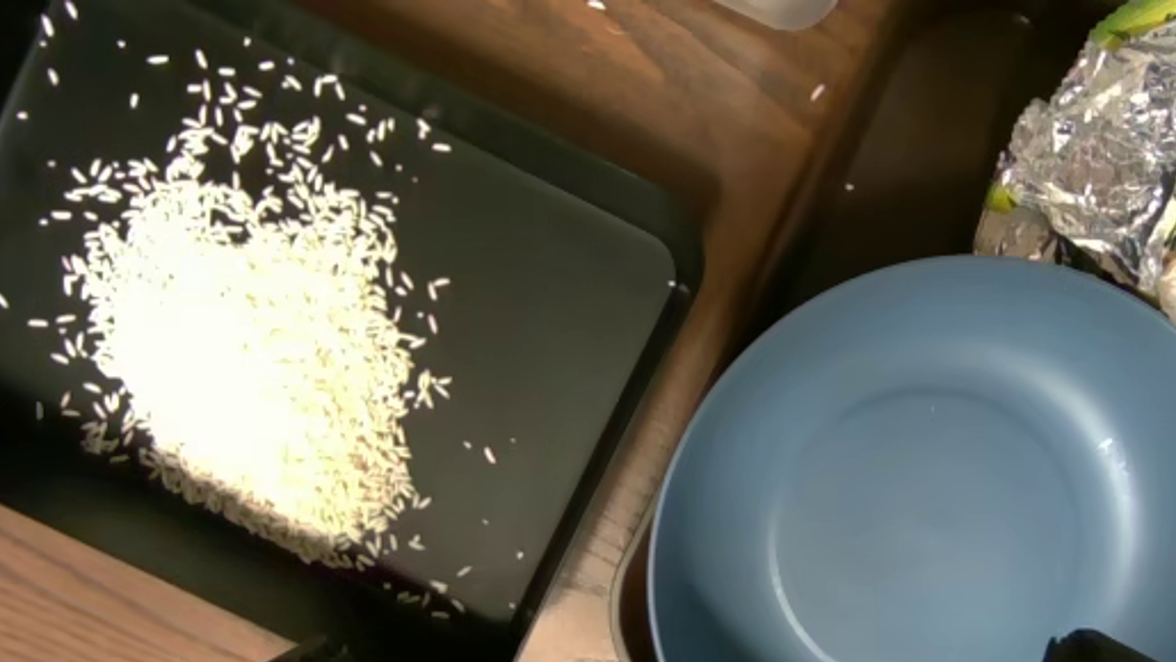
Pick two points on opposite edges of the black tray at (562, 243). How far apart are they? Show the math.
Real size ≈ 20.8 cm
Edge pixels: (134, 565), (376, 51)
Size in the image = sqrt((376 - 134)^2 + (565 - 51)^2) = 568 px
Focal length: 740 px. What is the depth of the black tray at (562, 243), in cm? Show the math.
Distance = focal length * real size / size in the image = 740 * 20.8 / 568 = 27.1 cm
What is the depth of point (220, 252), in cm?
27.1
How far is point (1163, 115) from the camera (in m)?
0.23
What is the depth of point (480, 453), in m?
0.28
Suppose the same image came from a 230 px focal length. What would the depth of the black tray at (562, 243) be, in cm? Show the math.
Distance = focal length * real size / size in the image = 230 * 20.8 / 568 = 8.4 cm
